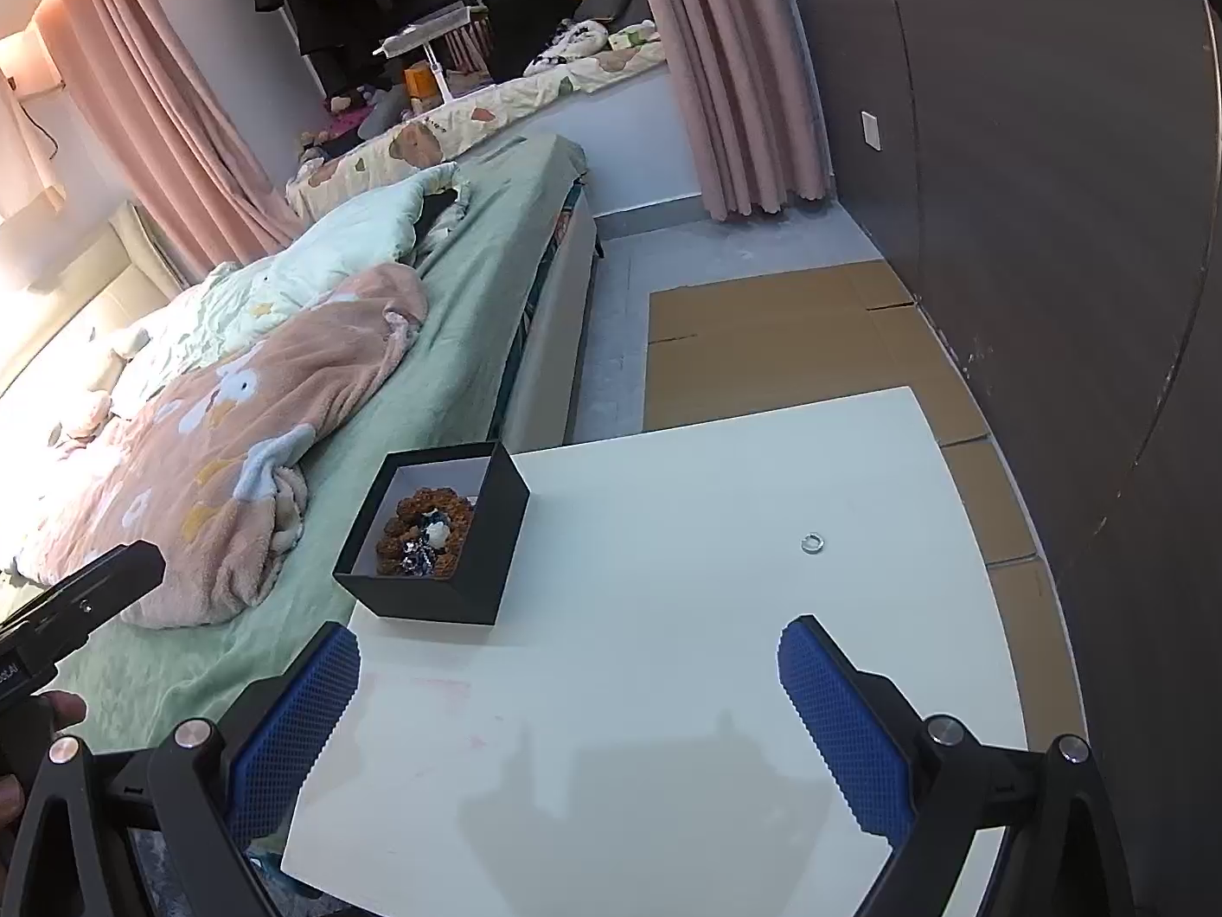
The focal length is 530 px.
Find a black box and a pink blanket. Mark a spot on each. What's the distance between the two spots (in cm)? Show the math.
Black box: pixel (444, 604), depth ≈ 33.9 cm
Pink blanket: pixel (200, 475), depth ≈ 49.7 cm
Gap in the image plane ≈ 34.2 cm
Depth gap = 49.7 − 33.9 = 15.8 cm
Total distance = √(gap in the image plane² + depth gap²) = √(34.2² + 15.8²) = 37.7 cm
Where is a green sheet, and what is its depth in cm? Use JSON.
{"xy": [142, 682], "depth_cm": 43.6}
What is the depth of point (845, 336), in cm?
106.8
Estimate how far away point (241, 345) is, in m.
0.947
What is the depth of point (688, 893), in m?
0.197
